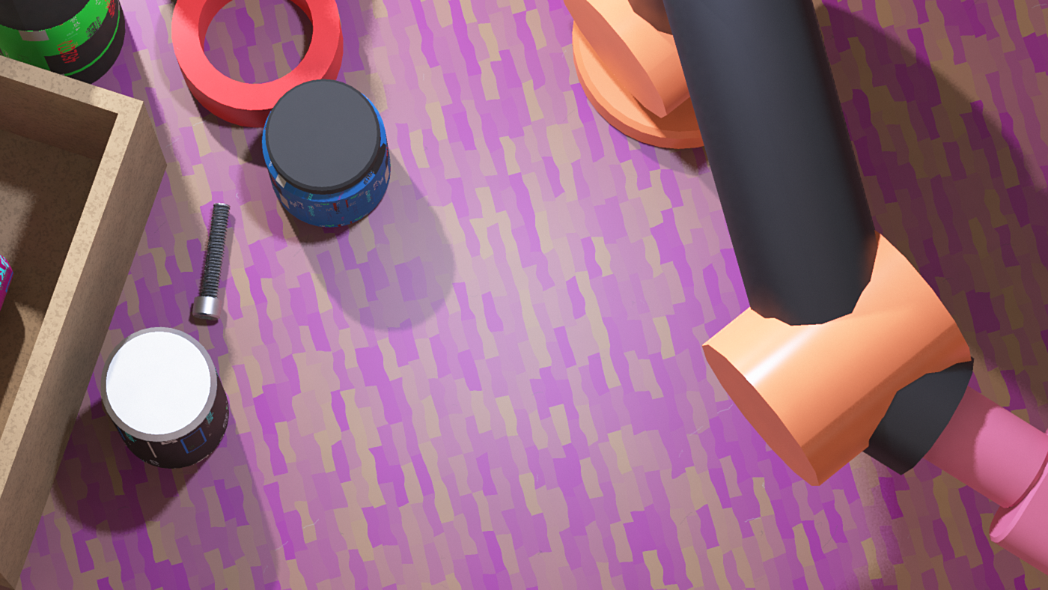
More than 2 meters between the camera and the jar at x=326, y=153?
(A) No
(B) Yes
(B)
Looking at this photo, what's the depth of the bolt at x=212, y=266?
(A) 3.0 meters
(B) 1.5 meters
(A)
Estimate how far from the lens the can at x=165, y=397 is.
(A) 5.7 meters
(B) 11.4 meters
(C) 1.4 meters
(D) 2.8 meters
(D)
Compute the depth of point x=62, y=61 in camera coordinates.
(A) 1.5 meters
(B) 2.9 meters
(B)
